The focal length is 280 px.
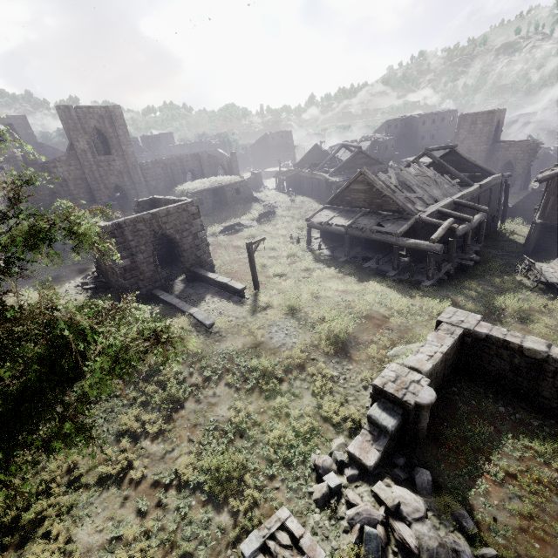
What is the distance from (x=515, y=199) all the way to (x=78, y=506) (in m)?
51.6

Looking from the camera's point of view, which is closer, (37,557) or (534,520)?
(37,557)

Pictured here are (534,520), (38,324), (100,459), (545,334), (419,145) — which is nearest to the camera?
(38,324)

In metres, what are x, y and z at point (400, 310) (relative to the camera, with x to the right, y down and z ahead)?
(6.71, 1.76, 15.40)

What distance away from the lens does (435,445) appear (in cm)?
894

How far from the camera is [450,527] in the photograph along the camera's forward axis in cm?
689

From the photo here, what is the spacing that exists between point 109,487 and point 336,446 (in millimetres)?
6775

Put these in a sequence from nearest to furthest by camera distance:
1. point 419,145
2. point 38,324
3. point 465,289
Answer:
1. point 38,324
2. point 465,289
3. point 419,145

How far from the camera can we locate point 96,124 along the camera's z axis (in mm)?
30234

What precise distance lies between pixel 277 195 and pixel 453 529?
134 ft

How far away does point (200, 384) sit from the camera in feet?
37.1

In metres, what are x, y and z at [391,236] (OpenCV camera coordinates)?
(7.76, -2.93, 19.31)

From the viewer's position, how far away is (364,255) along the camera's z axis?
2277 centimetres

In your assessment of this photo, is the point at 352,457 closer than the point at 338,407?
Yes

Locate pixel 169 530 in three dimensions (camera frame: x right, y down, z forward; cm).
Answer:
(-276, 635, 704)

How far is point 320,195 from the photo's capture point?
1492 inches

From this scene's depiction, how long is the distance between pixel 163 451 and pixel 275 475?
3686 millimetres

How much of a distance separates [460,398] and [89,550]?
40.2 feet

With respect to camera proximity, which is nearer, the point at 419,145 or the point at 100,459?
the point at 100,459

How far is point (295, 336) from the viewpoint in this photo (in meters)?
13.3

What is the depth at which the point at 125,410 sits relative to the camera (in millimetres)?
10297

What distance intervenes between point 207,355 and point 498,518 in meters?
10.6

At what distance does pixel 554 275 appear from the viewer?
17516mm
